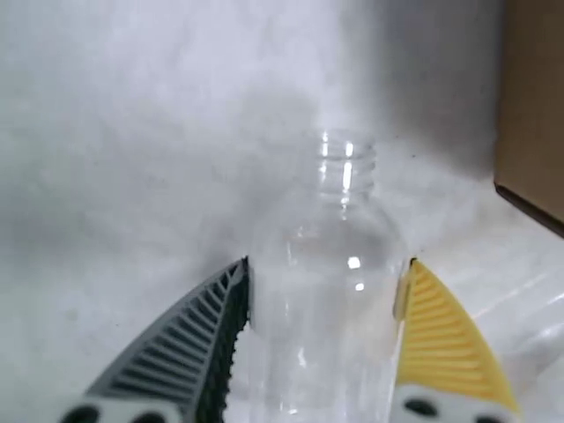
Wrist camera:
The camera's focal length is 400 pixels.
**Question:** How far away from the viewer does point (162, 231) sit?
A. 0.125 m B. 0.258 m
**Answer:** A

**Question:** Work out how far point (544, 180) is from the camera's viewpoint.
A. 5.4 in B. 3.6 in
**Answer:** B

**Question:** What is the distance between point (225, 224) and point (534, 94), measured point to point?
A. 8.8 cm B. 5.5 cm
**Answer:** A

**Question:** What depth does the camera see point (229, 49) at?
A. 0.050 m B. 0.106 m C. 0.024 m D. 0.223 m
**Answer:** B

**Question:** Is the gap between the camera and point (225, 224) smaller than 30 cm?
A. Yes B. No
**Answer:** A

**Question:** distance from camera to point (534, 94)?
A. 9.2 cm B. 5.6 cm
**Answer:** A

